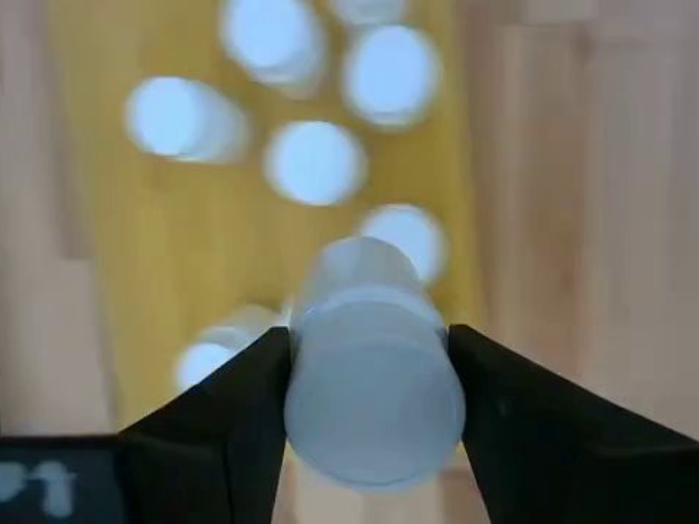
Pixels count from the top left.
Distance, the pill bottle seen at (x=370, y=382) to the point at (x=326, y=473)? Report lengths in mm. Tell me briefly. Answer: About 21 mm, straight-line.
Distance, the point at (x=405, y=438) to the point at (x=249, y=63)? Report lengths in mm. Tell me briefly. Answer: About 176 mm, straight-line.
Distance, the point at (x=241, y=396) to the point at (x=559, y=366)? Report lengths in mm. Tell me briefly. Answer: About 256 mm, straight-line.
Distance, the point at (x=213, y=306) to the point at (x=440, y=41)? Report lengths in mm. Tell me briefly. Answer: About 207 mm, straight-line.
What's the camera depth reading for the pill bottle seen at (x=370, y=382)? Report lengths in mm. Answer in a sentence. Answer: The depth is 88 mm.
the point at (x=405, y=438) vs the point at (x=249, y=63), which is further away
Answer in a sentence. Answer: It would be the point at (x=249, y=63).
